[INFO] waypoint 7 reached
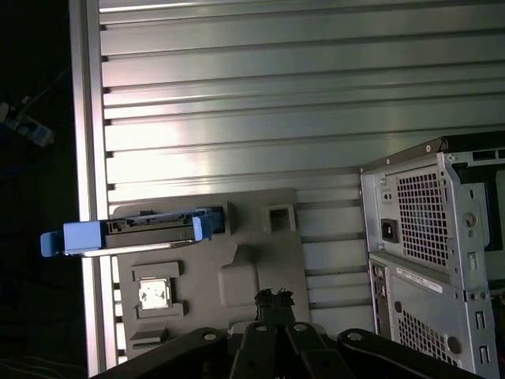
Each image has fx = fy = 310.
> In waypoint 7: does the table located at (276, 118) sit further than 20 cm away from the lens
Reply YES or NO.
YES.
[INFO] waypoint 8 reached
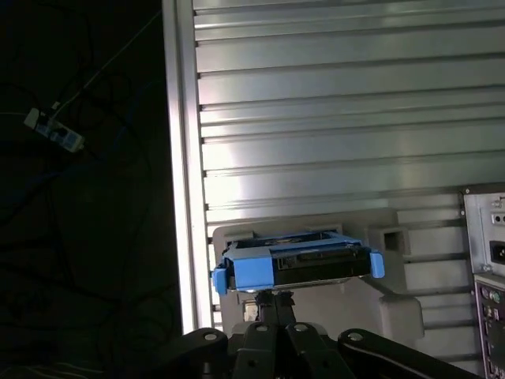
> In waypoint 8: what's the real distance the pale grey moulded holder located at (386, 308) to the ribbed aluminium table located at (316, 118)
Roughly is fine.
Approx. 23 cm.
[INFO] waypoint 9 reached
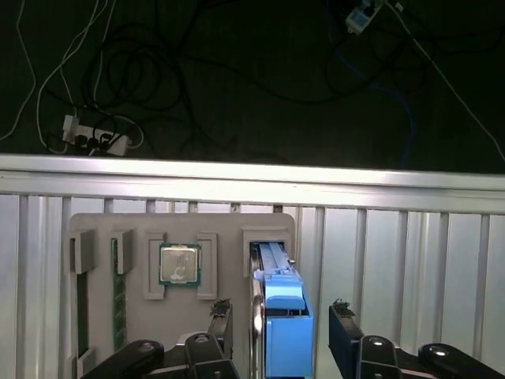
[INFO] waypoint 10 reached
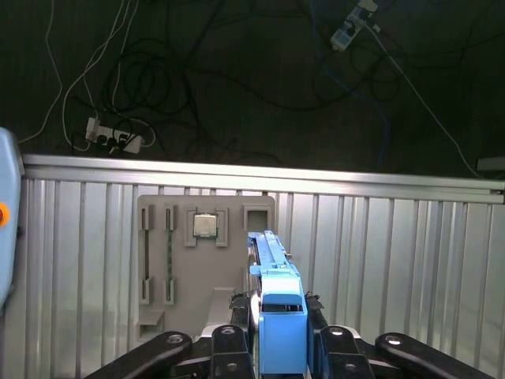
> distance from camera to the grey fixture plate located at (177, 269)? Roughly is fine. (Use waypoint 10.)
Approx. 47 cm.
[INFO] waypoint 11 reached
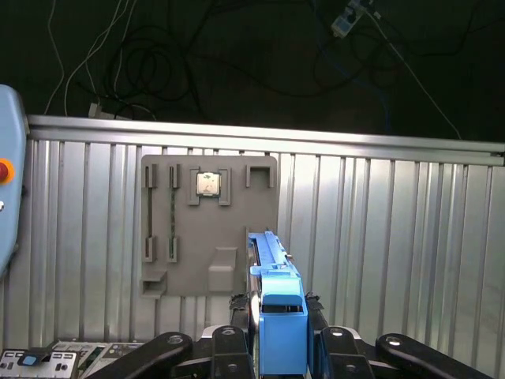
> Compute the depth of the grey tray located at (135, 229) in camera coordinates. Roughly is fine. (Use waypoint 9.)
Approx. 28 cm.
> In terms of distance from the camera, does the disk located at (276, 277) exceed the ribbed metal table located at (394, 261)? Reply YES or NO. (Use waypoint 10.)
NO.
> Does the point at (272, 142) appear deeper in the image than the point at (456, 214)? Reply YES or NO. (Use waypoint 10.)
YES.
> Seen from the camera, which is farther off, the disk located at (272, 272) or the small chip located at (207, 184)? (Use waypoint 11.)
The small chip.
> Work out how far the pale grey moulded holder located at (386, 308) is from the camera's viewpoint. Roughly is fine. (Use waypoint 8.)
Approx. 22 cm.
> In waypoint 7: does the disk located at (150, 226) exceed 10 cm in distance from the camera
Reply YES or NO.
YES.
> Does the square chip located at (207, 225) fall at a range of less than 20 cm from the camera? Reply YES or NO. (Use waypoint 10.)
NO.
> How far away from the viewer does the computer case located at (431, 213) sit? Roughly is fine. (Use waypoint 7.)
Approx. 26 cm.
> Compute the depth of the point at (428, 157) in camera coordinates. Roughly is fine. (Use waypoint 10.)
Approx. 132 cm.
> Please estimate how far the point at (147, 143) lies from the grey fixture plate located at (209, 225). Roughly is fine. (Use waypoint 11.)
Approx. 16 cm.
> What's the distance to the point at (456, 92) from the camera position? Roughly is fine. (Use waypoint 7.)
Approx. 38 cm.
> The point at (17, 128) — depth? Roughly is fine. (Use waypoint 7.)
Approx. 115 cm.
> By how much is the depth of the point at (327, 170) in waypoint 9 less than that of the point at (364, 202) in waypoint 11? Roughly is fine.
20 cm.
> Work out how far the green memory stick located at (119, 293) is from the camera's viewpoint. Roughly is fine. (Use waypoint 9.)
Approx. 27 cm.
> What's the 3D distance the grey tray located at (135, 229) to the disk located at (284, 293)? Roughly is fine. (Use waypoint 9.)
Approx. 19 cm.
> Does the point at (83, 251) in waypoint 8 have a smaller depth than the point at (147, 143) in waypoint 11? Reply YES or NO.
NO.
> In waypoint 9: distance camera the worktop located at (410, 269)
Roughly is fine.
Approx. 29 cm.
